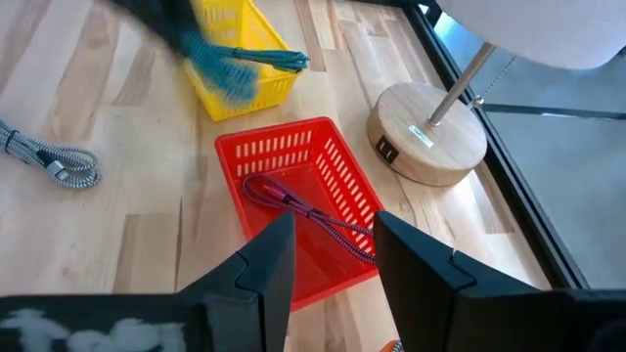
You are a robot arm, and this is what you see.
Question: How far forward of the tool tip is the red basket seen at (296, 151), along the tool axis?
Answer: approx. 209 millimeters

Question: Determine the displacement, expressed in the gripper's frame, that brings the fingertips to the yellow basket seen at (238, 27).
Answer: left: 110 millimeters, up: 90 millimeters, forward: 371 millimeters

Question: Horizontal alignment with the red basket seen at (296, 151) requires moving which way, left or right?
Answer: left

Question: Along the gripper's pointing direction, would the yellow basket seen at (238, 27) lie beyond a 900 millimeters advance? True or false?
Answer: false

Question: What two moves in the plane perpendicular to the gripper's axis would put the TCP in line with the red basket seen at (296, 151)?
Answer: left: 25 millimeters, down: 34 millimeters

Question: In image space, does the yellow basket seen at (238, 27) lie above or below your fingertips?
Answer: above

